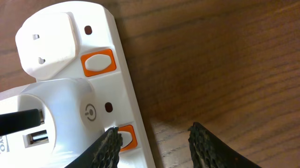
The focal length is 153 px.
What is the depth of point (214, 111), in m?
0.111
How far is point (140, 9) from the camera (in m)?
0.122
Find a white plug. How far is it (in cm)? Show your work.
Pixel: (47, 44)
Endpoints: (40, 15), (54, 75)
Apparent span = √((54 - 40)² + (75 - 15)²) = 62 px
True span ≈ 4.4 cm
Distance from the camera = focal length × true span / apparent span = 153 × 4.4 / 62 = 10.9 cm
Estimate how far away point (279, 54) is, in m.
0.102
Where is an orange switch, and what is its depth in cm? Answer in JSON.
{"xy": [127, 137], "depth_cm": 10.2}
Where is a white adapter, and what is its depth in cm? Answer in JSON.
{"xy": [43, 110], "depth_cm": 7.1}
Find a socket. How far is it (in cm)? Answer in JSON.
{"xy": [70, 93], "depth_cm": 7.5}
